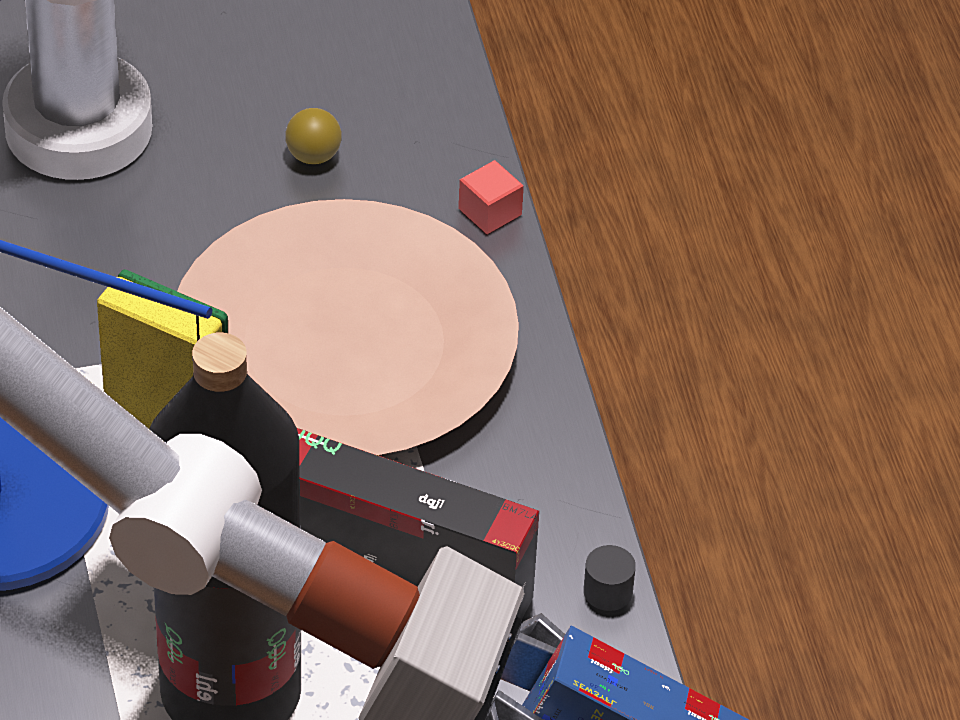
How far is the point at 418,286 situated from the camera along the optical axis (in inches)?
93.95

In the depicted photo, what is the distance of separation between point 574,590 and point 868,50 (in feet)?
4.824

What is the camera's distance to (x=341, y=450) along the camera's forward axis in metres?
2.176

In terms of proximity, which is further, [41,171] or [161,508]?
[41,171]

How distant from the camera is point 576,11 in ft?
11.811

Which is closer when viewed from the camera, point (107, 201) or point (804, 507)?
point (107, 201)

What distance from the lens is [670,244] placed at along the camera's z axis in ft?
11.096

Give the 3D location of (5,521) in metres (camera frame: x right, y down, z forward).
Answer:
(-0.304, 0.103, 2.225)

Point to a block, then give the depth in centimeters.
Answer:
(490, 197), 240.9 centimeters

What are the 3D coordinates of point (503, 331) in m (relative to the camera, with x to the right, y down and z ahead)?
(0.016, -0.019, 2.344)

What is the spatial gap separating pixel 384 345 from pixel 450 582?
56.3 centimetres

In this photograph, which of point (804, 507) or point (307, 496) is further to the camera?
point (804, 507)

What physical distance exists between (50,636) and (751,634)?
1022mm

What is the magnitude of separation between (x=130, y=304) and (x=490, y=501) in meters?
0.267

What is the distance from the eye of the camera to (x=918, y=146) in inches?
137.16

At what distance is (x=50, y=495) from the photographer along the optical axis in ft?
7.352

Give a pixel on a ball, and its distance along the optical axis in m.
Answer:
[313,136], 2.441 m

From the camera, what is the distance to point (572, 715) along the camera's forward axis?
1.755 meters

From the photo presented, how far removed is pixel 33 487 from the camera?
7.365 ft
